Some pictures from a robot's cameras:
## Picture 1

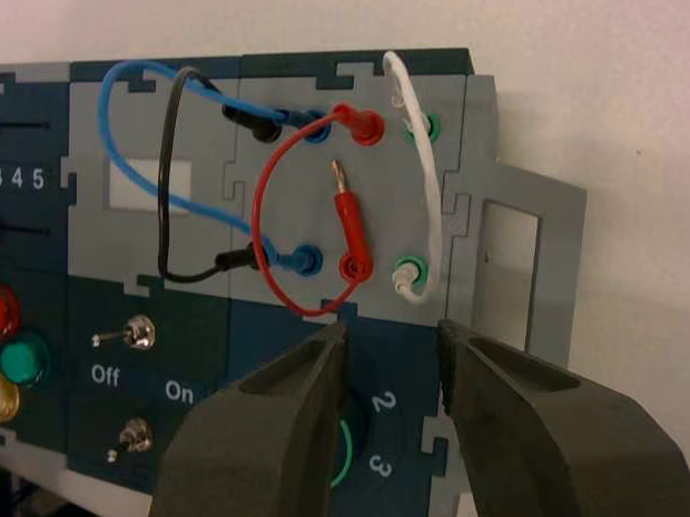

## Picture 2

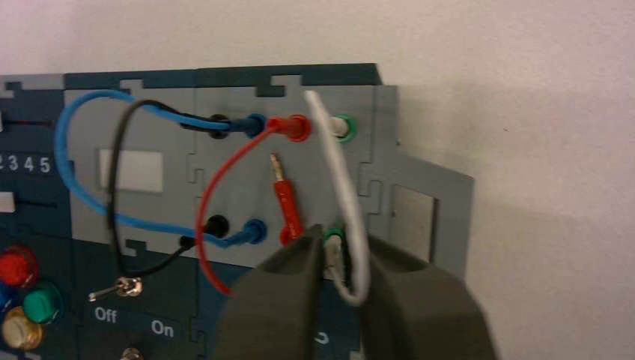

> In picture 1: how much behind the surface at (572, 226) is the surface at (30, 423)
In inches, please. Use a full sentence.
The depth gap between the surface at (572, 226) and the farther surface at (30, 423) is 4.1 inches.
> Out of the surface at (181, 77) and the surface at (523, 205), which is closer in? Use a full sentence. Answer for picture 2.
Of the surface at (181, 77) and the surface at (523, 205), nearest the camera position is the surface at (181, 77).
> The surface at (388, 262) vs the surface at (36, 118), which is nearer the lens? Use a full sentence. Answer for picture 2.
In the comparison between the surface at (388, 262) and the surface at (36, 118), the closer to the camera is the surface at (388, 262).
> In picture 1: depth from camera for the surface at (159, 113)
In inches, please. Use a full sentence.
From the lens, the surface at (159, 113) is about 9.0 inches away.
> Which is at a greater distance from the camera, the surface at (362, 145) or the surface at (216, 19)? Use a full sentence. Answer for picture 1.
Between the surface at (216, 19) and the surface at (362, 145), the one that lies farther from the camera is the surface at (216, 19).
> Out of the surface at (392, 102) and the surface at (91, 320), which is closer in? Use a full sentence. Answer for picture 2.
In the comparison between the surface at (392, 102) and the surface at (91, 320), the closer to the camera is the surface at (392, 102).
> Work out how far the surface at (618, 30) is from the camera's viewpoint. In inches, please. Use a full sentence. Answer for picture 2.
Looking through the camera, the surface at (618, 30) is about 7.5 inches away.
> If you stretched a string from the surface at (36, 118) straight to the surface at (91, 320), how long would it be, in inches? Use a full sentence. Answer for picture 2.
Going straight from the surface at (36, 118) to the surface at (91, 320) covers 5.6 inches.
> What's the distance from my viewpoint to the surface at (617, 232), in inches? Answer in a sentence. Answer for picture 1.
The camera's distance to the surface at (617, 232) comes out to 9.4 inches.
